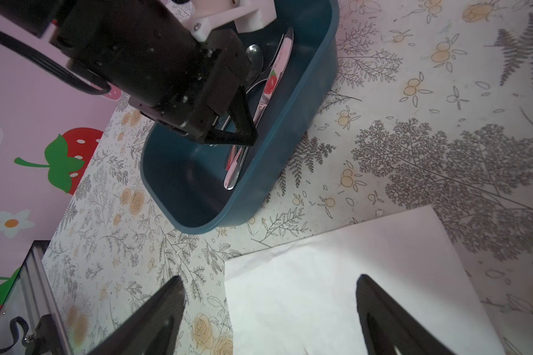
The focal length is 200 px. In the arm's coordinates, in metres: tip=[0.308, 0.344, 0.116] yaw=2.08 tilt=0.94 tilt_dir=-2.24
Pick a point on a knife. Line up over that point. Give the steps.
Knife: at (282, 58)
Spot straight below the gripper: (320, 273)
Gap right in the image ≈ -0.015 m
Gap up in the image ≈ 0.216 m
Image right, in the arm's axes = (cos(yaw), sin(yaw)) = (cos(2.08), sin(2.08)) = (-0.487, 0.873)
Image up, in the arm's axes = (-sin(yaw), cos(yaw)) = (-0.873, -0.487)
Move = gap right × image right + gap up × image up = -0.015 × (-0.487, 0.873) + 0.216 × (-0.873, -0.487) = (-0.181, -0.118) m
Goal = tip + move = (0.308, 0.344) + (-0.181, -0.118) = (0.127, 0.226) m
Length of the move = √((-0.181)² + (-0.118)²) = 0.216 m
Already lined up (within 0.02 m)? 0.216 ≥ 0.02, so no
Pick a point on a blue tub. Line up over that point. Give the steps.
Blue tub: at (183, 172)
Spot straight below the gripper: (320, 273)
Gap right in the image ≈ -0.176 m
Gap up in the image ≈ 0.116 m
Image right, in the arm's axes = (cos(yaw), sin(yaw)) = (cos(2.08), sin(2.08)) = (-0.487, 0.873)
Image up, in the arm's axes = (-sin(yaw), cos(yaw)) = (-0.873, -0.487)
Move = gap right × image right + gap up × image up = -0.176 × (-0.487, 0.873) + 0.116 × (-0.873, -0.487) = (-0.016, -0.210) m
Goal = tip + move = (0.308, 0.344) + (-0.016, -0.210) = (0.292, 0.134) m
Length of the move = √((-0.016)² + (-0.210)²) = 0.211 m
Already lined up (within 0.02 m)? 0.211 ≥ 0.02, so no
